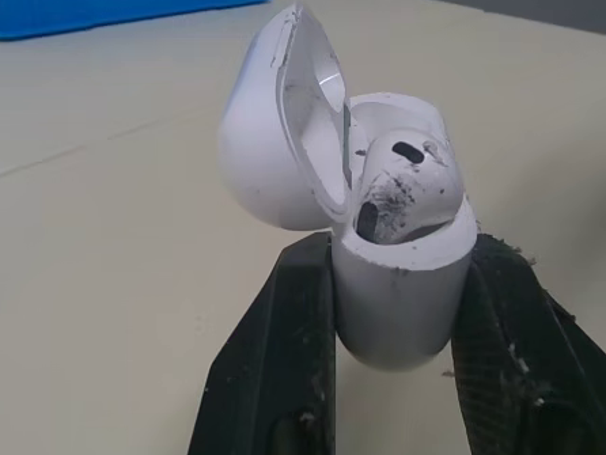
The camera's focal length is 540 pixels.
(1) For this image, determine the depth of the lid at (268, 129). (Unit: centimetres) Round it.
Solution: About 7 cm.
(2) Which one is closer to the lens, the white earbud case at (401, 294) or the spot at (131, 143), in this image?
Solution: The white earbud case at (401, 294) is closer.
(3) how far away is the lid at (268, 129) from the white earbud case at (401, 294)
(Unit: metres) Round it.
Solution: About 0.03 m, straight-line.
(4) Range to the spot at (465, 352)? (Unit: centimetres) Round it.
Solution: The spot at (465, 352) sits about 7 cm away.
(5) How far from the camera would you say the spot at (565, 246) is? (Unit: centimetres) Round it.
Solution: Its depth is about 21 cm.
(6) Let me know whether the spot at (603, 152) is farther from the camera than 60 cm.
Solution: no
